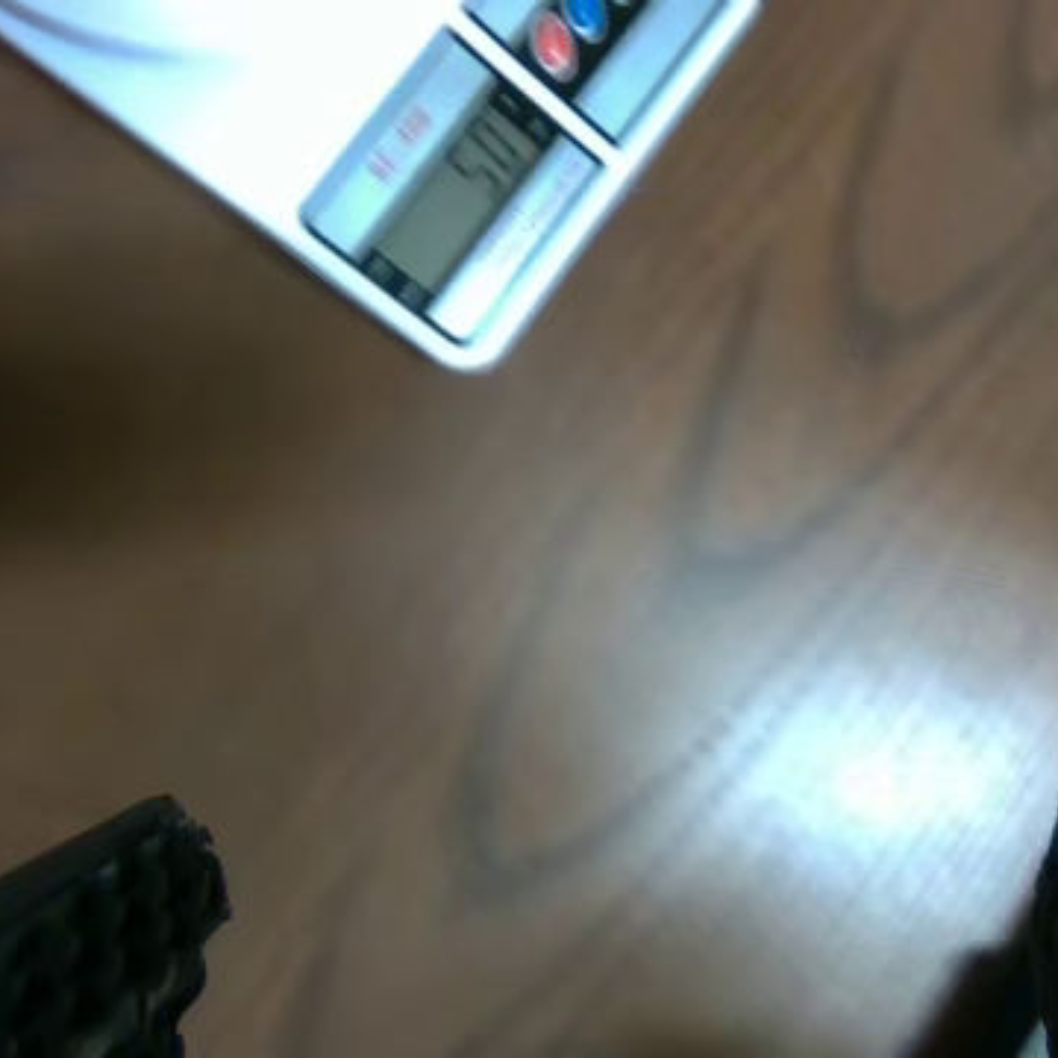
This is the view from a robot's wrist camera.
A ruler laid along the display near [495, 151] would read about 6.6 cm.
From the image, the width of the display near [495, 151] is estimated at 2.0 cm.
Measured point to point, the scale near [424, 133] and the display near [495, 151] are 1.9 cm apart.
